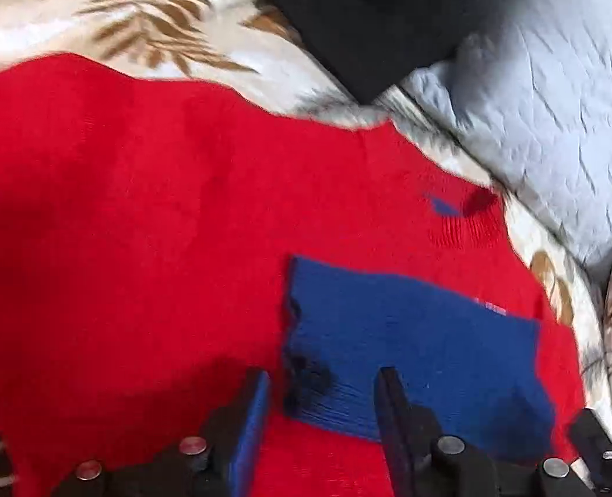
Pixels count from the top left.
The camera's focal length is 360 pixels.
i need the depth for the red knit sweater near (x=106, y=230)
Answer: 11.6 cm
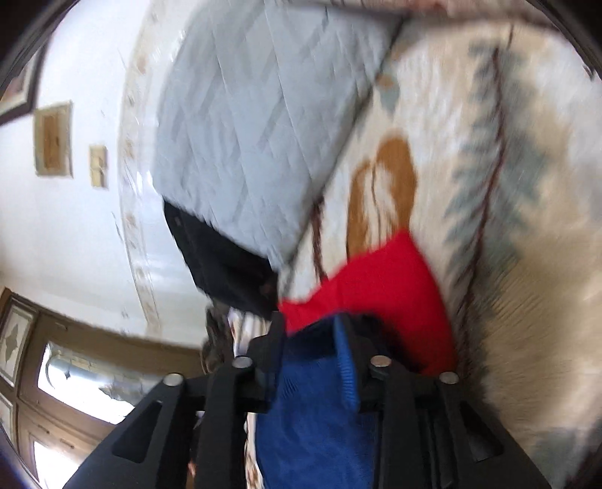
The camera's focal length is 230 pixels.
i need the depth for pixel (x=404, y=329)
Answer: 12.2 cm
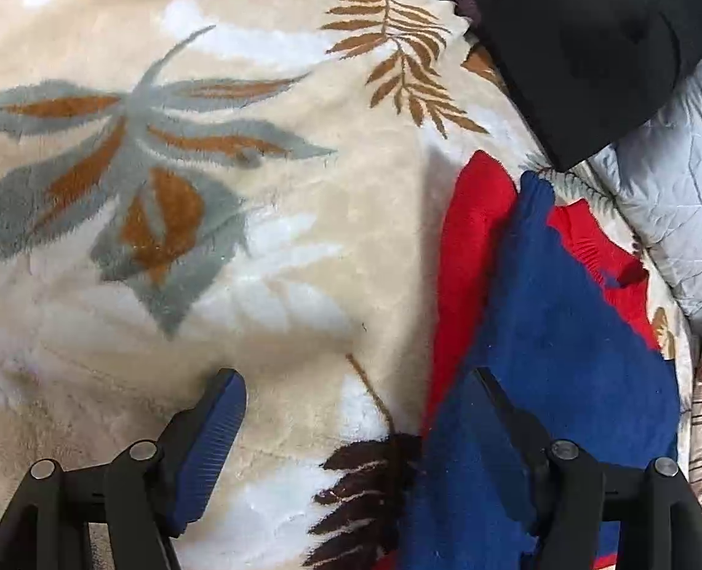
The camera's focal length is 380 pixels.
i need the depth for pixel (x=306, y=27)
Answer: 18.0 cm
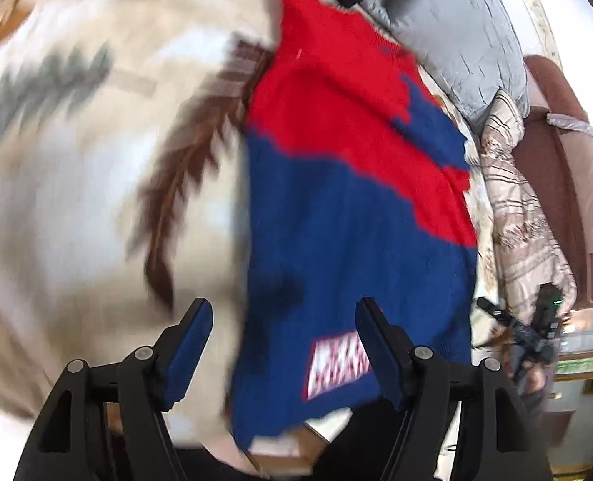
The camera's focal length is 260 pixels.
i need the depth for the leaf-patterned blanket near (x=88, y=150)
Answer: 9.3 cm
